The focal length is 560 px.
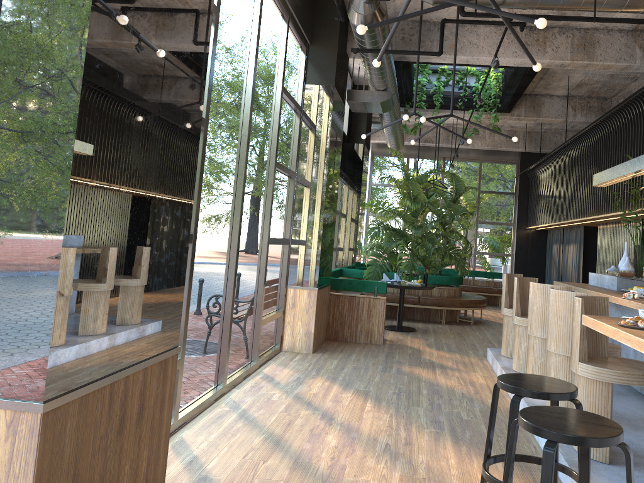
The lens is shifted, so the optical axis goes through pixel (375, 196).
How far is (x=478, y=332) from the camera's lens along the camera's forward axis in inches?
371

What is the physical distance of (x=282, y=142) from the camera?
6309mm

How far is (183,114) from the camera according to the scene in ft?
8.83

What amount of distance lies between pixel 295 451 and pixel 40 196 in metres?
2.45

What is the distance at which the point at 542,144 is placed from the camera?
14.0 m

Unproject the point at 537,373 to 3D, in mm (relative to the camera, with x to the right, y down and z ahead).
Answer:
(1462, 1594, 5027)

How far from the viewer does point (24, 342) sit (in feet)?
5.99

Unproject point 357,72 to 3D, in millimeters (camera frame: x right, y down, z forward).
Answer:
(-327, -2276, 10182)

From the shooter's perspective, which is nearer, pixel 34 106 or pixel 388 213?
pixel 34 106

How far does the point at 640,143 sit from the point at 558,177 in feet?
14.2

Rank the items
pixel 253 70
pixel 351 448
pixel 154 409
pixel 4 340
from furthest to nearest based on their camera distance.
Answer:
pixel 253 70
pixel 351 448
pixel 154 409
pixel 4 340

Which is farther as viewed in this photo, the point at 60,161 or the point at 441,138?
the point at 441,138

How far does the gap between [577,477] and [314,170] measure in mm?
4685

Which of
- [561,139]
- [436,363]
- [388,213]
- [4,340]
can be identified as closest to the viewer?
[4,340]

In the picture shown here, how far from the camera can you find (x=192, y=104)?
2785mm

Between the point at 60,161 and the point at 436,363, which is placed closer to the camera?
the point at 60,161

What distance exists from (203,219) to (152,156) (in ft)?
5.97

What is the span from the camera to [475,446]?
3.92m

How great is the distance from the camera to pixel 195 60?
9.17 ft

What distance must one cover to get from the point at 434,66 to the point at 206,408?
27.2 feet

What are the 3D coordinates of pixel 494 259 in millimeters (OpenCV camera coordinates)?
(3144, 1647, 14694)

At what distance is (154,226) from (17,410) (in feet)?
2.94

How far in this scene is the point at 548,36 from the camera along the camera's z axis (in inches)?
296
